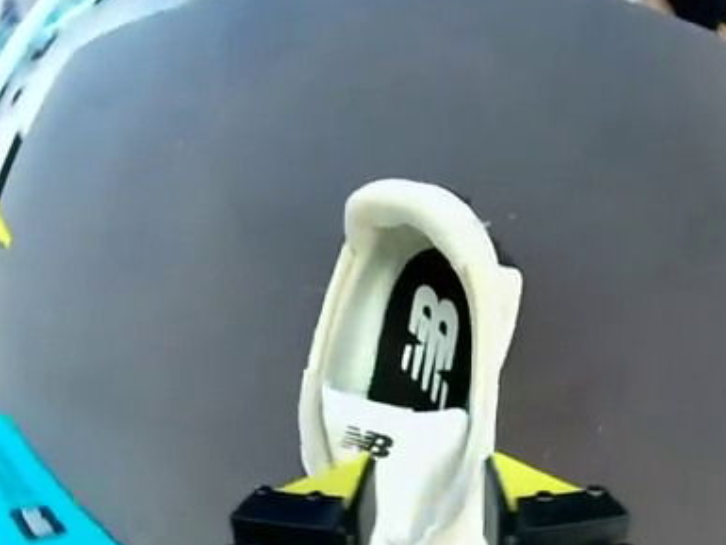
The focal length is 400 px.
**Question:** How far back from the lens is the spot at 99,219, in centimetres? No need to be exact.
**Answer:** Its depth is about 37 centimetres.

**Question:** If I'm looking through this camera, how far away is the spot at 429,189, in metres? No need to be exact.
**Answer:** Its depth is about 0.14 metres.

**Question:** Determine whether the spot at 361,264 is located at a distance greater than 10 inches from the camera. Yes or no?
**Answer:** no

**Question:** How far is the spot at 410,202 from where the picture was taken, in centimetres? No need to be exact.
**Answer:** About 13 centimetres from the camera.

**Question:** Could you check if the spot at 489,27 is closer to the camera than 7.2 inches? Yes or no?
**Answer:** no

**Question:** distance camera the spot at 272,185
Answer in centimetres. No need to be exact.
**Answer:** I'd estimate 30 centimetres.

